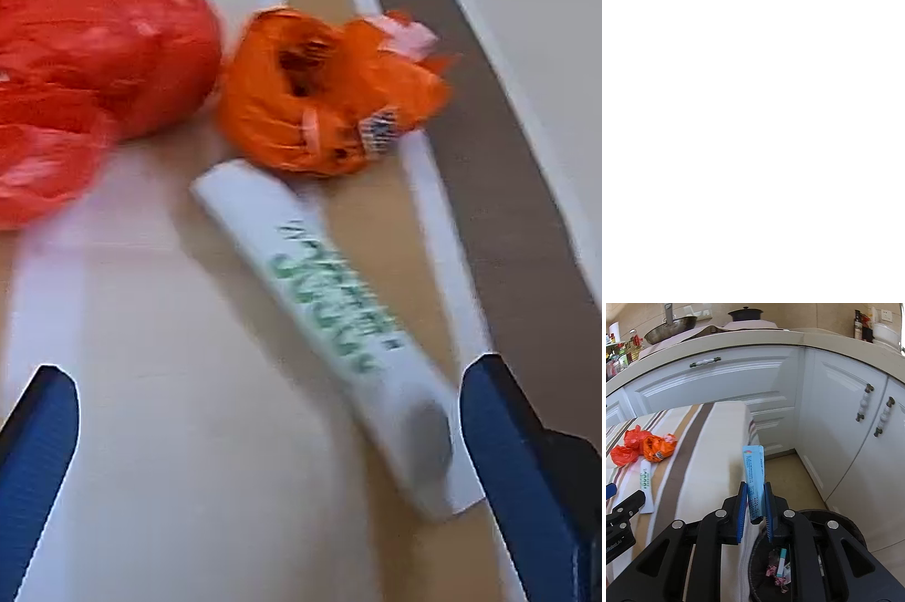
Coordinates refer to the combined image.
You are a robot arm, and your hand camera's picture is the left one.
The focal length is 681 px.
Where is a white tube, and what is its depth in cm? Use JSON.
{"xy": [337, 325], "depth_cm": 13.3}
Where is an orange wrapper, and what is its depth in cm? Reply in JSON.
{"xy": [325, 104], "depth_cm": 15.7}
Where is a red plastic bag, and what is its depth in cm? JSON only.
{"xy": [60, 93], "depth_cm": 14.7}
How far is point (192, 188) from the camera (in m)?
0.173
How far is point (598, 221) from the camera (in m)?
0.162
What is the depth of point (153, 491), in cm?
12.3
